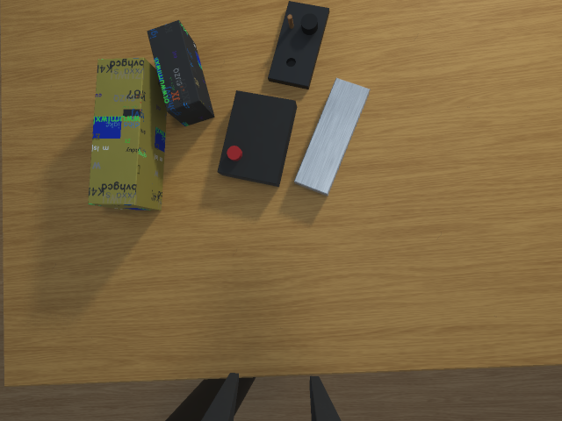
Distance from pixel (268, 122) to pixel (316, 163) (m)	0.070
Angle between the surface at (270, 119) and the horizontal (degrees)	0
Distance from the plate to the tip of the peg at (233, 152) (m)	0.007
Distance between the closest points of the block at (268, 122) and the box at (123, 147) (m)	0.071
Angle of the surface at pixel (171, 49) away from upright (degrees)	90
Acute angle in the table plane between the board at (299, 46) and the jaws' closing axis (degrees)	77
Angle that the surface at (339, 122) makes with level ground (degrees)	0
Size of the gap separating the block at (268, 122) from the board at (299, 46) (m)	0.023
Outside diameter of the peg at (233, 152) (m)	0.015
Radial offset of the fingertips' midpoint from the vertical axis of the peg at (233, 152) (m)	0.169
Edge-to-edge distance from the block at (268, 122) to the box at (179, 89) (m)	0.024
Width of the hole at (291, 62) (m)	0.011
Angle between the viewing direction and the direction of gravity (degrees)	9
